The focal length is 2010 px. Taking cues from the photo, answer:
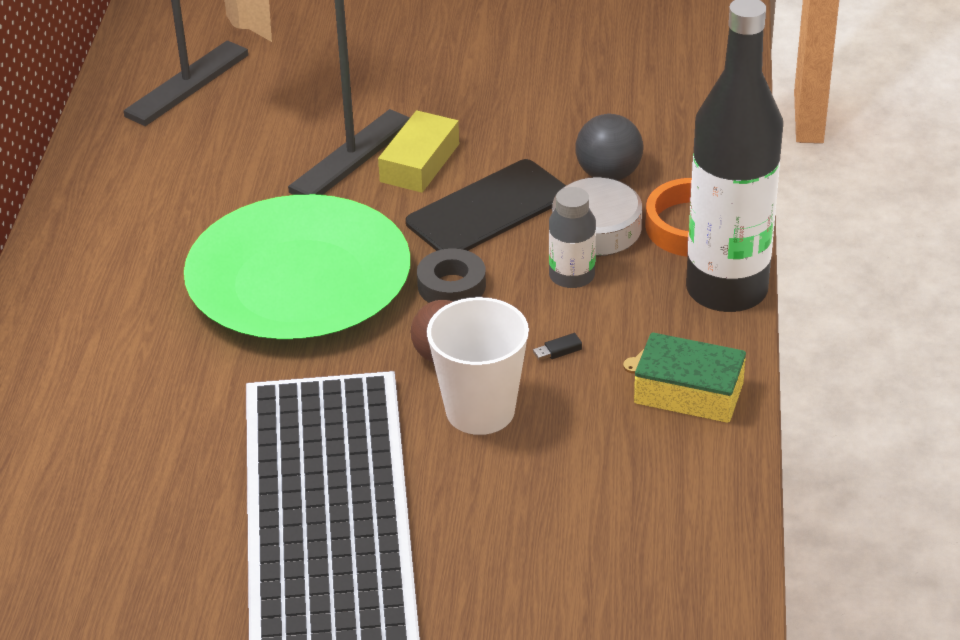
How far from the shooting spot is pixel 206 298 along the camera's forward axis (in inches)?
72.35

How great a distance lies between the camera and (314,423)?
1.712 meters

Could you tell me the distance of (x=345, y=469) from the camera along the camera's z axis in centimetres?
167.0

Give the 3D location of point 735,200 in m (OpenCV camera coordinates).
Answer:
(0.222, -0.104, 1.750)

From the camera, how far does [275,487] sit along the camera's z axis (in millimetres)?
1656

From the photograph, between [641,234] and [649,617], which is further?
[641,234]

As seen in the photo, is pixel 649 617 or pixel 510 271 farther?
pixel 510 271

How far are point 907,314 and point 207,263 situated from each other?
1.399m

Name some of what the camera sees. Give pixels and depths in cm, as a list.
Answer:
- bottle (572, 239): 182.7 cm
- cup (478, 384): 167.0 cm

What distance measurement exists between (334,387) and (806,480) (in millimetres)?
1131

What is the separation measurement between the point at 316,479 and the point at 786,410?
4.212 feet

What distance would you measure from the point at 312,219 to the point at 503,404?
33.8cm

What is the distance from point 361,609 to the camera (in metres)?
1.557

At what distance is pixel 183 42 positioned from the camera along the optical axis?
2087 millimetres

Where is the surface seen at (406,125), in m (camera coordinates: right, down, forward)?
(-0.074, -0.195, 2.016)

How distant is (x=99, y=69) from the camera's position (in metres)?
2.157

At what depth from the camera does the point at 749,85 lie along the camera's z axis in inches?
66.77
